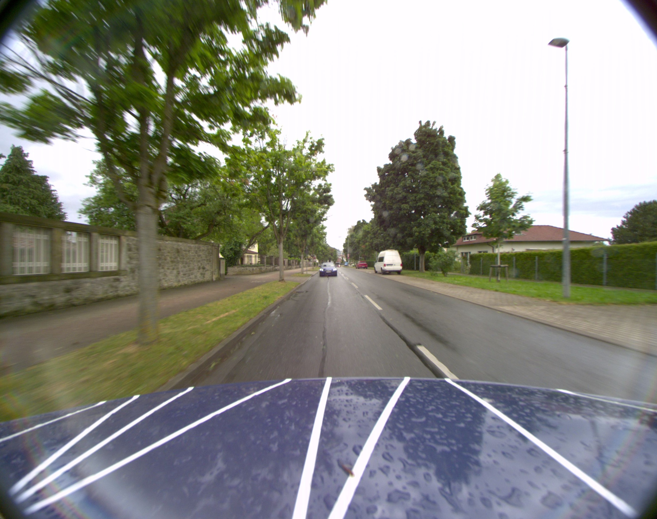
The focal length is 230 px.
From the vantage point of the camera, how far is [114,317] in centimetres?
601

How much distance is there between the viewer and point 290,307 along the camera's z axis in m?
8.45

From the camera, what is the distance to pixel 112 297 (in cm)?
785

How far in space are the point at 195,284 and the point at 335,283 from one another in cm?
859

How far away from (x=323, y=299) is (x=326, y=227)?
33.9 m

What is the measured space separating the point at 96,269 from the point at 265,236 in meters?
21.1

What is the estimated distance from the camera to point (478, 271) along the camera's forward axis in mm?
21498

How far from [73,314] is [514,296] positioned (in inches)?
575

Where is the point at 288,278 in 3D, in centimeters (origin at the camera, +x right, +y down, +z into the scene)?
(-364, 143, 2011)

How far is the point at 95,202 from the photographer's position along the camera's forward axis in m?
11.3

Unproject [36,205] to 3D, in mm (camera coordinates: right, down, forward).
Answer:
(-39932, -7683, 31370)

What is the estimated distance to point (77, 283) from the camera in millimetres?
6696

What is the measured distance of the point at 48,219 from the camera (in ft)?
108

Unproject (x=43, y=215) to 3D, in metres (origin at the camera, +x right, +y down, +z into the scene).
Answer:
(-39.43, -6.45, 31.79)

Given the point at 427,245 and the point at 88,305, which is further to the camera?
the point at 427,245

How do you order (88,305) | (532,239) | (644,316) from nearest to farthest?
(644,316)
(88,305)
(532,239)

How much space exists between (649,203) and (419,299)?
5994 cm

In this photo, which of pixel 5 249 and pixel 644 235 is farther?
pixel 644 235

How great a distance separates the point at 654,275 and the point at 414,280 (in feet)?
32.8

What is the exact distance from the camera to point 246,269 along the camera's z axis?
927 inches

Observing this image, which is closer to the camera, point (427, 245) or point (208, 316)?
point (208, 316)

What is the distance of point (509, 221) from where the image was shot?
11.7 metres

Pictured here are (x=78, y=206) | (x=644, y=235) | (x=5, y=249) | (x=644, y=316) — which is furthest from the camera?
(x=644, y=235)
